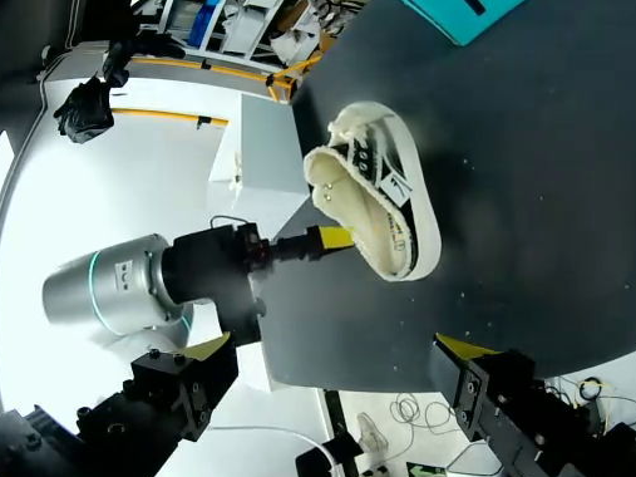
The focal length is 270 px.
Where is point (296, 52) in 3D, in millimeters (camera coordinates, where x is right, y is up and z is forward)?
(-224, 1703, 1982)

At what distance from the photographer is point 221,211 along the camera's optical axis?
0.812m

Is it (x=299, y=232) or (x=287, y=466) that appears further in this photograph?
(x=287, y=466)

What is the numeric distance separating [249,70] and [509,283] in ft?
8.305

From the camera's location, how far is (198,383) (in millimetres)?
75

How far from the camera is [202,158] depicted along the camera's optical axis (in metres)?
1.750

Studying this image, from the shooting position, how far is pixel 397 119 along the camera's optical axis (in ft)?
1.023

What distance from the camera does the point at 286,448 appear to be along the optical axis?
132.2 cm

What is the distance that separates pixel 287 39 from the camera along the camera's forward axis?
1889mm

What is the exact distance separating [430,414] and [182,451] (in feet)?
4.618

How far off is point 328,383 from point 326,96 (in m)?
0.573

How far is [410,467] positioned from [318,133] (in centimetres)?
166.6

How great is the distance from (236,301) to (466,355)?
7.72 inches

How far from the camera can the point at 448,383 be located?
7.8cm

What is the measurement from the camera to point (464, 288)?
9.63 inches

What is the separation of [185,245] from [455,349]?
9.19 inches

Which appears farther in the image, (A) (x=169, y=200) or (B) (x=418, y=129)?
(A) (x=169, y=200)

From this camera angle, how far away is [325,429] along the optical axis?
58.60 inches

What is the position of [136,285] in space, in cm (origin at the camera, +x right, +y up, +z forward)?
(-17.0, -4.1, 20.1)

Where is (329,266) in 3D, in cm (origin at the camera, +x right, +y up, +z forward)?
(1.9, -4.9, 46.0)

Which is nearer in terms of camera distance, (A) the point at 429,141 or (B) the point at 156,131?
(A) the point at 429,141

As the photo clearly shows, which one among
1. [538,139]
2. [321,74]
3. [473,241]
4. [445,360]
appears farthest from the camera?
[321,74]

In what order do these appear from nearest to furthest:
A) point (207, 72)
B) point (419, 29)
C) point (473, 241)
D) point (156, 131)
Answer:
point (473, 241)
point (419, 29)
point (156, 131)
point (207, 72)
